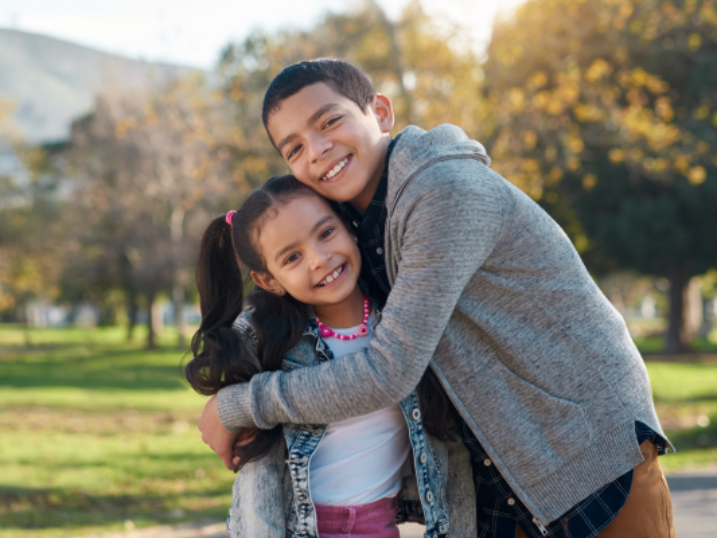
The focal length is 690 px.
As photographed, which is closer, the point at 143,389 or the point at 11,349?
the point at 143,389

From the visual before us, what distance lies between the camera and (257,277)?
214cm

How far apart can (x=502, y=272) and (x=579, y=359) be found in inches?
11.5

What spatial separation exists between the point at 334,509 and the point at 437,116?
7.00 metres

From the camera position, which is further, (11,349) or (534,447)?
(11,349)

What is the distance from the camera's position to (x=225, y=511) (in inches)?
219

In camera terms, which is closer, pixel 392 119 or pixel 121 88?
pixel 392 119

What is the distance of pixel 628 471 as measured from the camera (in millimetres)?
1777

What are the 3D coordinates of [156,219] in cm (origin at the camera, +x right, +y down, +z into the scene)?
(-758, -185, 2583)

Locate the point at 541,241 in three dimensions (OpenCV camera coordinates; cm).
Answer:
(46, -7, 176)

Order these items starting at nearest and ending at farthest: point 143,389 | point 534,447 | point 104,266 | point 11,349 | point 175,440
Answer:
point 534,447
point 175,440
point 143,389
point 11,349
point 104,266

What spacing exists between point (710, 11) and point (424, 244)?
8.17 m

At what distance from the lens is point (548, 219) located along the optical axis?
1800 mm

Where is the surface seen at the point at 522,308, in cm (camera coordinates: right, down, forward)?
(41, 10, 174)

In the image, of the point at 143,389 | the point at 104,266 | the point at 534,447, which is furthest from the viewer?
the point at 104,266

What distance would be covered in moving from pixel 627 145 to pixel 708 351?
54.4 ft

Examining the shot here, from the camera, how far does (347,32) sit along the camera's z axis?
897 cm

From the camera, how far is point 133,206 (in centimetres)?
2502

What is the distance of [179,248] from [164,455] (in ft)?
57.0

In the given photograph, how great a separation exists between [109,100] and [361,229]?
962 inches

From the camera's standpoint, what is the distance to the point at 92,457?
24.6 feet

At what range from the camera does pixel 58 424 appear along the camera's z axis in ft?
31.9

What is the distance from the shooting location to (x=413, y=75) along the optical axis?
9.02m
